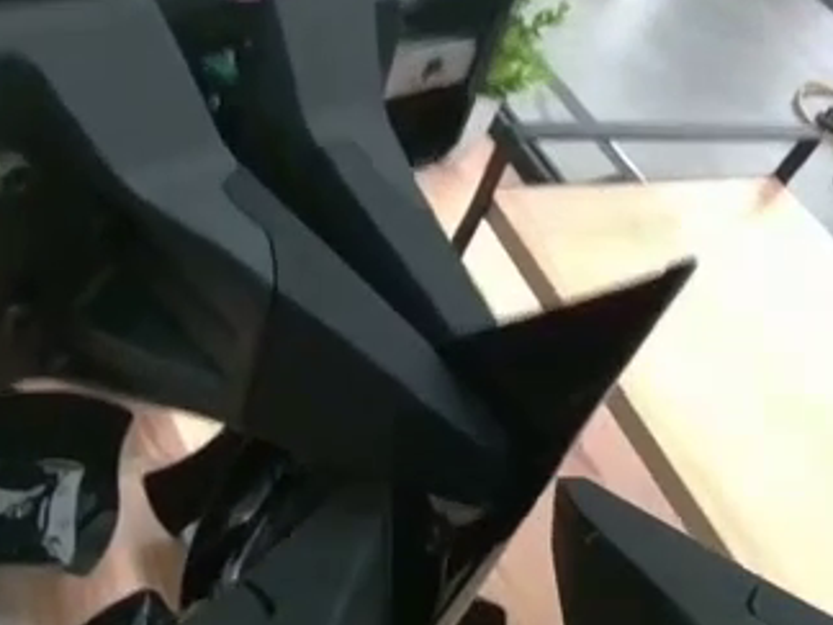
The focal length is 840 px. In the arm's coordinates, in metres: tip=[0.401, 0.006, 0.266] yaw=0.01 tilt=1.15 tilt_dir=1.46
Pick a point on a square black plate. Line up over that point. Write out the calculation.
Square black plate: pixel (584, 363)
Going straight down, the gripper lands at: (475, 504)
Offset right in the image ≈ 0.004 m
Offset up in the image ≈ 0.002 m
Image right, in the arm's axes = (cos(yaw), sin(yaw)) = (cos(0.01), sin(0.01)) = (1.000, 0.010)
Image up, in the arm's axes = (-sin(yaw), cos(yaw)) = (-0.010, 1.000)
Move = offset right × image right + offset up × image up = 0.004 × (1.000, 0.010) + 0.002 × (-0.010, 1.000) = (0.004, 0.002) m
New position = tip + move = (0.401, 0.006) + (0.004, 0.002) = (0.405, 0.008) m
Length of the move = √(0.004² + 0.002²) = 0.004 m
Lined up before moving (within 0.02 m)? 0.004 < 0.02, so yes
